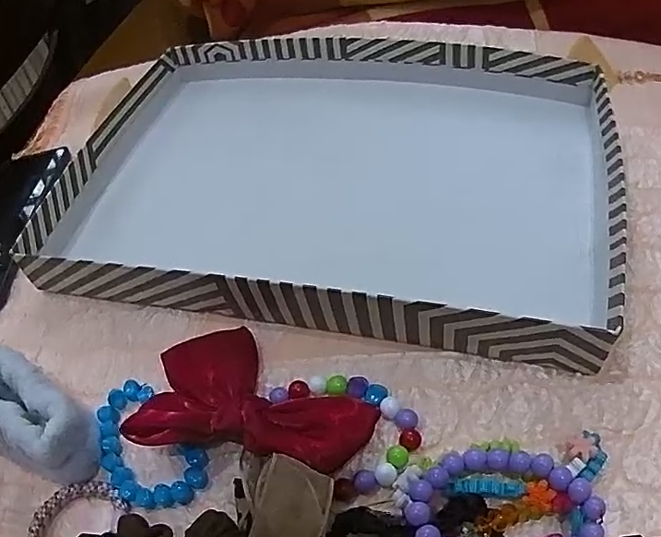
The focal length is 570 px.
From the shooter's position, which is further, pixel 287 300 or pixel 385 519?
pixel 287 300

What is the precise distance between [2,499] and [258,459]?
150 mm

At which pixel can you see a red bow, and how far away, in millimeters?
(255, 412), 228 millimeters

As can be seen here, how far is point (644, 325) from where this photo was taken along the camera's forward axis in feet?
0.822

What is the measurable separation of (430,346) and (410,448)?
0.053 meters

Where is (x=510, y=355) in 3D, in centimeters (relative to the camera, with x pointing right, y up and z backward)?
(8.1, -3.8, -24.4)

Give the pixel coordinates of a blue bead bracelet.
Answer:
(154,454)

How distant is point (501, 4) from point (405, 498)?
15.64 inches

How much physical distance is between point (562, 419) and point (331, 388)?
0.339 feet

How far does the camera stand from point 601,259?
267 millimetres

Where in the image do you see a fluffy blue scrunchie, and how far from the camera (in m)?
(29, 417), 0.229 m

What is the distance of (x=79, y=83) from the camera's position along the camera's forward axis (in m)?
0.463

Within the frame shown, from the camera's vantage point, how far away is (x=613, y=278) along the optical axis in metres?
0.239

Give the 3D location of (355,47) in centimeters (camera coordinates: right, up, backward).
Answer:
(1.6, 16.1, -39.1)

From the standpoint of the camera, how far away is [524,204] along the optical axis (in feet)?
1.017

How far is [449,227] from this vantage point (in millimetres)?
305

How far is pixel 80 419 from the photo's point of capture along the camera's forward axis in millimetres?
230

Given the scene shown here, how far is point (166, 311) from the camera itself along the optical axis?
11.72 inches

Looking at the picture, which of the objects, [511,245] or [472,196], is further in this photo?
[472,196]

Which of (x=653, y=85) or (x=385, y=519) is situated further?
(x=653, y=85)

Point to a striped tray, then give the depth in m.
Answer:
[348, 316], 0.253 m
